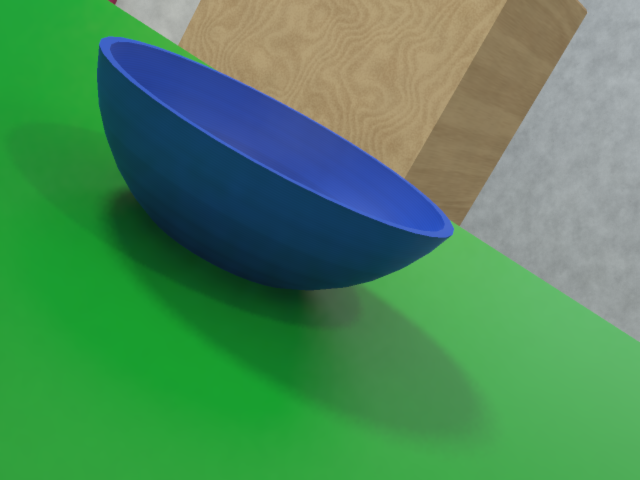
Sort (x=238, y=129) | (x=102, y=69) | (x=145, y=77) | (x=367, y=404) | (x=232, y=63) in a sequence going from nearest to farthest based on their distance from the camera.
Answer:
(x=367, y=404) < (x=102, y=69) < (x=145, y=77) < (x=238, y=129) < (x=232, y=63)

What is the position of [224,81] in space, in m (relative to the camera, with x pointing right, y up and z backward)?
(-0.031, 0.051, -0.330)

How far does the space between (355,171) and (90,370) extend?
0.541 feet

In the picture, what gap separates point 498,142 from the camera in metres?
1.63

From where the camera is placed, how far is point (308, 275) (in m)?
0.26

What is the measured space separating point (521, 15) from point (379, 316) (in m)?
1.15

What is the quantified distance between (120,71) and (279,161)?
0.309 feet

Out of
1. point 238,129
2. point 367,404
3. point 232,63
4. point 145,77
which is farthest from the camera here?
point 232,63

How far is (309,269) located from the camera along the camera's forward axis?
0.843ft

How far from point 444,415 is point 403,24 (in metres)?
1.16

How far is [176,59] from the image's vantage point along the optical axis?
0.32 m

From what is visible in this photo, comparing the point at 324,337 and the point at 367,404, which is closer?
the point at 367,404

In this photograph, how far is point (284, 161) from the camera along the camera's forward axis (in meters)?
0.34

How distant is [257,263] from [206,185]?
27 mm

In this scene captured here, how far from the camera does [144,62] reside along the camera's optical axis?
305 millimetres

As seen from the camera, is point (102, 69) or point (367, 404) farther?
point (102, 69)

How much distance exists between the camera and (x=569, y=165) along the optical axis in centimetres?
374.8

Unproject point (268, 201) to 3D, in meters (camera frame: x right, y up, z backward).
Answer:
(-0.012, 0.009, -0.238)

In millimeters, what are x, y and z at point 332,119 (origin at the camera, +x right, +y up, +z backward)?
(17, 167, -1409)

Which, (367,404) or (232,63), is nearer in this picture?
(367,404)

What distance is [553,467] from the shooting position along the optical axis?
10.37 inches

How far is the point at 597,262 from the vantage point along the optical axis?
11.823ft

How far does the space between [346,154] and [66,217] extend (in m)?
0.12
